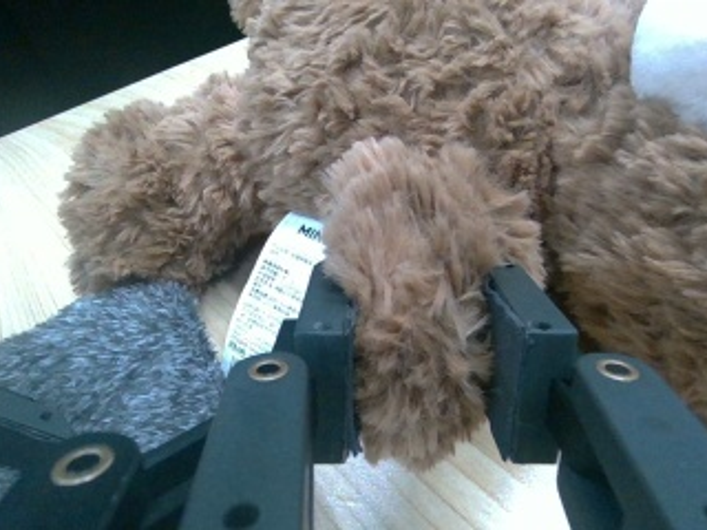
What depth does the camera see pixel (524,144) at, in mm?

Approximately 133 mm.

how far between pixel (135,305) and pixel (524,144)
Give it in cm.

Approximately 14.0 cm.

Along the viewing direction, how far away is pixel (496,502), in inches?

Approximately 5.1 in.

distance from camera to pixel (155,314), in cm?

Approximately 16.9 cm.

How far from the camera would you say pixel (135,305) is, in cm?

Approximately 17.3 cm.

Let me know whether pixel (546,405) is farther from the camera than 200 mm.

Nope.

